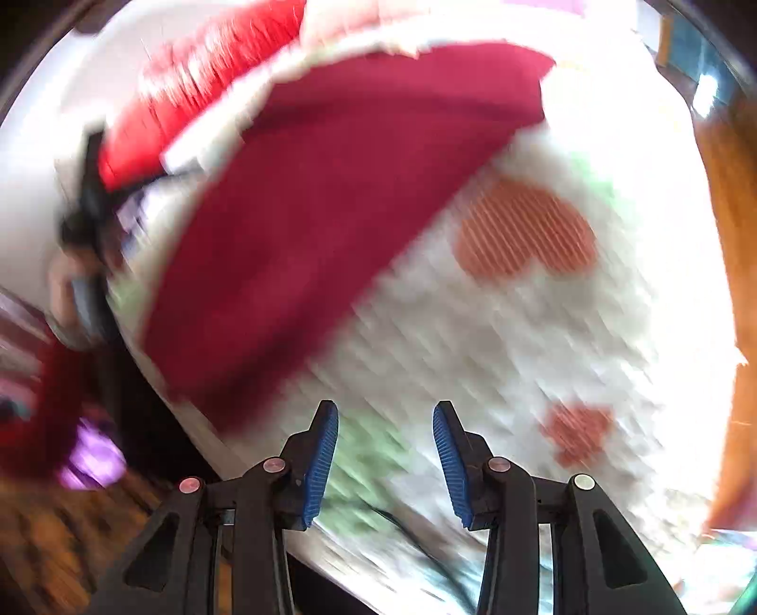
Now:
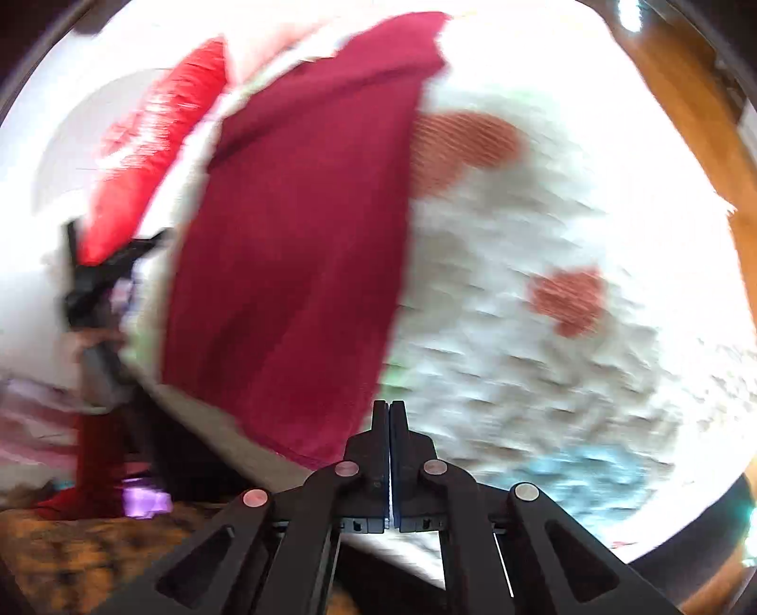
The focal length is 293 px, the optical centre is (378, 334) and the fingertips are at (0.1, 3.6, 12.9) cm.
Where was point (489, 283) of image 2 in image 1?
[514, 396]
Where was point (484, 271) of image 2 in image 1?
[513, 382]
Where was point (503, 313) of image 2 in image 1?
[517, 429]
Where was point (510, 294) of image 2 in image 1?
[529, 412]
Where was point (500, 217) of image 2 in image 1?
[547, 332]
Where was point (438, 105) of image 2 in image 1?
[522, 169]
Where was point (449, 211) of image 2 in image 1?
[501, 306]
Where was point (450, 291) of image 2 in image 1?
[475, 392]
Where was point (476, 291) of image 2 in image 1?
[499, 400]
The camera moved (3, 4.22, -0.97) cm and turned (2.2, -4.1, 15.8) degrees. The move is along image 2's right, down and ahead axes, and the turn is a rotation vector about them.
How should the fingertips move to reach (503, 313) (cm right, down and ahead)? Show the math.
Same point in image 1: (517, 429)
Lens distortion: too large to triangulate
Depth ≈ 13.8 cm
Right of the camera ≈ 6.3 cm
Down from the camera ≈ -1.0 cm
Offset = (right, down, depth) - fingertips = (6.3, -1.0, 13.8) - (0.1, 3.6, 12.9) = (6.2, -4.6, 0.9) cm
Between the fingers? no
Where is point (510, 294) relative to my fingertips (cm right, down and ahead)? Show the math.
Same point in image 1: (529, 412)
Lens distortion: too large to triangulate
Depth ≈ 13.7 cm
Right of the camera ≈ 6.7 cm
Down from the camera ≈ -2.0 cm
Offset = (right, down, depth) - fingertips = (6.7, -2.0, 13.7) - (0.1, 3.6, 12.9) = (6.6, -5.6, 0.8) cm
Between the fingers? no
